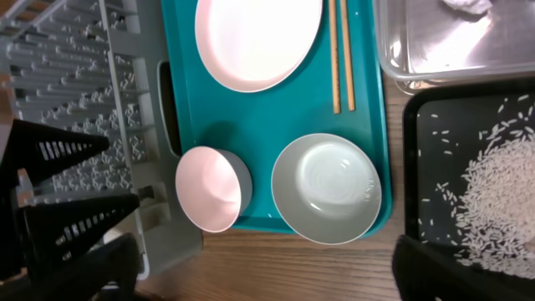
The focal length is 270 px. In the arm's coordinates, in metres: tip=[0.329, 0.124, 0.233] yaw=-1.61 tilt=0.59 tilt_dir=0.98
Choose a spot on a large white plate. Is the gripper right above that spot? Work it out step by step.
Large white plate: pixel (255, 33)
Going straight down, the gripper lands at: (372, 156)
Gap right in the image: about -0.153 m
Gap up in the image: about 0.150 m
Image right, in the arm's axes = (cos(yaw), sin(yaw)) = (cos(-1.61), sin(-1.61)) = (-0.039, -0.999)
Image up, in the arm's axes = (-sin(yaw), cos(yaw)) = (0.999, -0.039)
Move = gap right * image right + gap up * image up = -0.153 * (-0.039, -0.999) + 0.150 * (0.999, -0.039) = (0.156, 0.147) m
Goal = tip + move = (0.329, 0.124) + (0.156, 0.147) = (0.485, 0.271) m
Distance to move = sqrt(0.156^2 + 0.147^2) = 0.214 m
Lined up (within 0.02 m)? 0.214 >= 0.02, so no
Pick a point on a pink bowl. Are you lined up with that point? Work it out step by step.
Pink bowl: pixel (212, 179)
Going straight down, the gripper lands at: (372, 156)
Gap right in the image: about -0.231 m
Gap up in the image: about -0.056 m
Image right, in the arm's axes = (cos(yaw), sin(yaw)) = (cos(-1.61), sin(-1.61)) = (-0.039, -0.999)
Image up, in the arm's axes = (-sin(yaw), cos(yaw)) = (0.999, -0.039)
Move = gap right * image right + gap up * image up = -0.231 * (-0.039, -0.999) + (-0.056) * (0.999, -0.039) = (-0.047, 0.233) m
Goal = tip + move = (0.329, 0.124) + (-0.047, 0.233) = (0.282, 0.357) m
Distance to move = sqrt((-0.047)^2 + 0.233^2) = 0.238 m
Lined up (within 0.02 m)? 0.238 >= 0.02, so no
